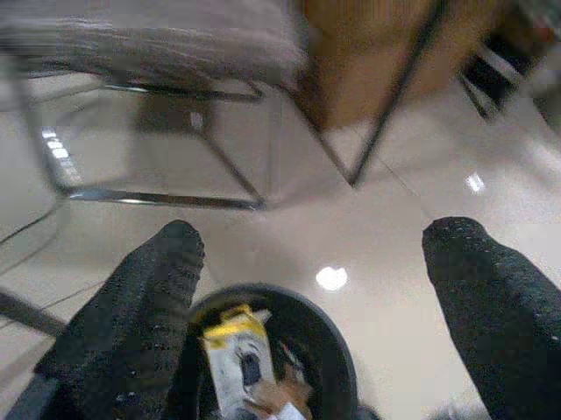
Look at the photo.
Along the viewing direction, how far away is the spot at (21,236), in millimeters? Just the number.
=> 727
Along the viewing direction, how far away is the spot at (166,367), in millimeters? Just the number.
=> 74
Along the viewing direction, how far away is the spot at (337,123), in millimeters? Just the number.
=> 972
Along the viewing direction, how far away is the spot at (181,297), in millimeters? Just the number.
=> 86
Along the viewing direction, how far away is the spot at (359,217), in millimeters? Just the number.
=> 864
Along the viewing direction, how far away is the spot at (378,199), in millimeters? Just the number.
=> 893
